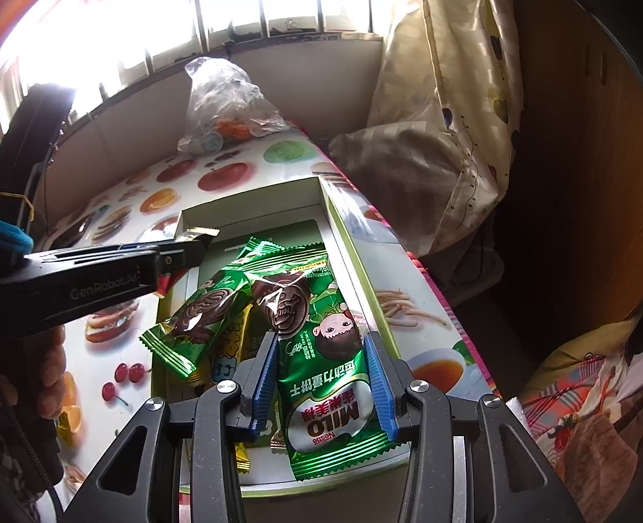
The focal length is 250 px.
nearer item, the point at (480, 178) vs the green Milo biscuit packet at (321, 371)	green Milo biscuit packet at (321, 371)
distance the green Milo biscuit packet at (321, 371) to the point at (480, 178) (millimeters)	499
farther from lens, the point at (359, 435) or the point at (189, 313)	point at (189, 313)
the point at (364, 415) depth value (millimeters)	91
lens-to-point at (485, 190) distance (millimeters)	412
